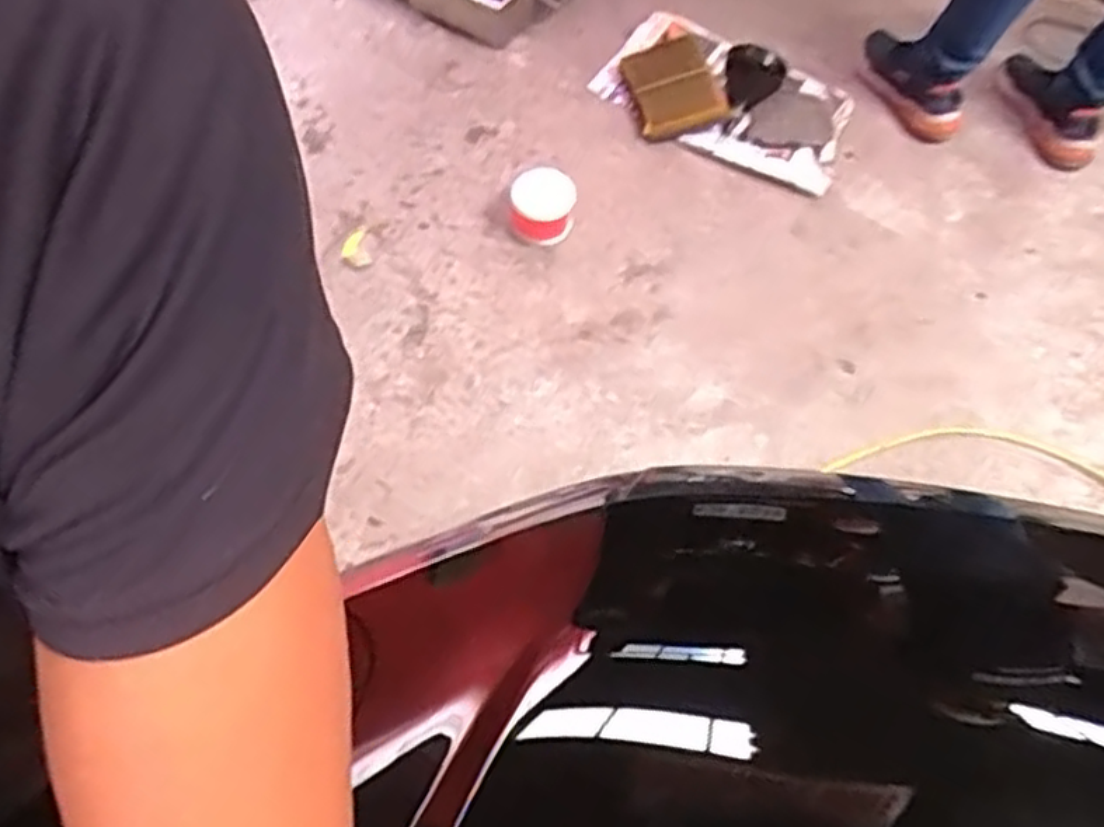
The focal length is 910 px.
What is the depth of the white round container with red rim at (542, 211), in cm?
169.9
